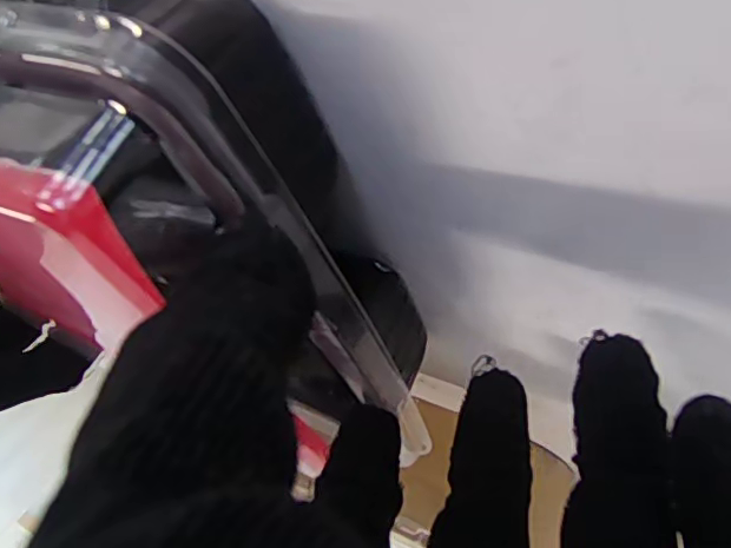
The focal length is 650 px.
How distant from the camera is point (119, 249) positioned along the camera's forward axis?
118 millimetres

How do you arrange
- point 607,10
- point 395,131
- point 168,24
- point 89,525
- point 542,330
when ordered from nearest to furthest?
point 89,525 < point 607,10 < point 168,24 < point 395,131 < point 542,330

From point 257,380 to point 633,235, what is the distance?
8.5cm

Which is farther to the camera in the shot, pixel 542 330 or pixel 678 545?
pixel 542 330

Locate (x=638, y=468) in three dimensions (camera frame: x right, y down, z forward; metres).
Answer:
(0.049, 0.035, 0.109)

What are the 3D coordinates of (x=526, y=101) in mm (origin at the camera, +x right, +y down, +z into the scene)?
(29, -31, 114)

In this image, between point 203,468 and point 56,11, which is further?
point 56,11

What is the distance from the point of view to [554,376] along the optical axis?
19.2 cm

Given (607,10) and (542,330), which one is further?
(542,330)

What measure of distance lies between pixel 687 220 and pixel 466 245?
0.06 meters

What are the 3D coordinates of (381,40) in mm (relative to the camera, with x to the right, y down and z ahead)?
(3, -43, 121)

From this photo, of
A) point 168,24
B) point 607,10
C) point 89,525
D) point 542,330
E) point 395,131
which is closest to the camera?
point 89,525

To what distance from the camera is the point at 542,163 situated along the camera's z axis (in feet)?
0.41

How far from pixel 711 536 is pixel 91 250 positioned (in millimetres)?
113

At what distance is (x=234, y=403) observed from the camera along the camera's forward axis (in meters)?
0.08

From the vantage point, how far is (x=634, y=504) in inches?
4.05

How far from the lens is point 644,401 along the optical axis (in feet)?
0.39

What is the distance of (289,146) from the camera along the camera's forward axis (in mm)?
134

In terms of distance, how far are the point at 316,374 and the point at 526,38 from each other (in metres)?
0.09

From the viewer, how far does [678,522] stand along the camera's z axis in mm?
102

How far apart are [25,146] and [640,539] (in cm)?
12.1

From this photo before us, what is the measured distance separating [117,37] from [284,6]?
0.105ft

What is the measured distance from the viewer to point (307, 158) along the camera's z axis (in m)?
0.14
